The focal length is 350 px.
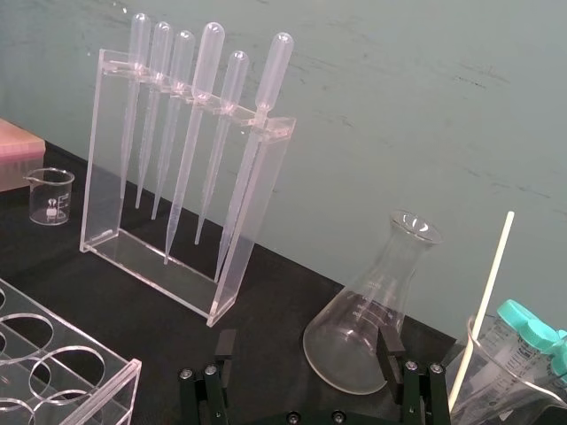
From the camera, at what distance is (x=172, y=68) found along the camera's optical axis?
256mm

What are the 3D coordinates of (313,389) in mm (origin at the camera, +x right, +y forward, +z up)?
(21, 282, -139)

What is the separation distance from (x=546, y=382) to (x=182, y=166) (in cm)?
30.9

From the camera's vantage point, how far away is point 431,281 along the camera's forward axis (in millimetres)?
646

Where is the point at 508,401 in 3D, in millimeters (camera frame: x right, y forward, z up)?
(155, 242, -128)

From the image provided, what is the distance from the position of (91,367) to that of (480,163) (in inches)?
22.94

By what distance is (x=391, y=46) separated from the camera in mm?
555

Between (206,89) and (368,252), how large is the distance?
0.498 metres

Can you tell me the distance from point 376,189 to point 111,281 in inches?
18.31

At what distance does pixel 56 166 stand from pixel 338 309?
0.422 m

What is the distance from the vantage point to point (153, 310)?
0.301 m

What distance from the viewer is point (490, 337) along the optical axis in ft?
0.910

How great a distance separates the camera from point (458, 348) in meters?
0.276

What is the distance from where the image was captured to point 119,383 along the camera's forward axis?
0.161m

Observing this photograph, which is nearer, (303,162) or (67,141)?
(303,162)

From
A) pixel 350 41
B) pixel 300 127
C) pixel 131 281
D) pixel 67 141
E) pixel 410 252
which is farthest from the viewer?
pixel 67 141

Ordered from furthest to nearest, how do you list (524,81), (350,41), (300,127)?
(300,127) → (350,41) → (524,81)

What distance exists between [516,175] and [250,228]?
0.475m

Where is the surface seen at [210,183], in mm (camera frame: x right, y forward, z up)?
(-60, 274, 27)

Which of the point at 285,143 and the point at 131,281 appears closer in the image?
the point at 285,143

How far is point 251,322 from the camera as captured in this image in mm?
325

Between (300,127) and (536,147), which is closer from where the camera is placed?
(536,147)

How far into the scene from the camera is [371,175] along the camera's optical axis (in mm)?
629
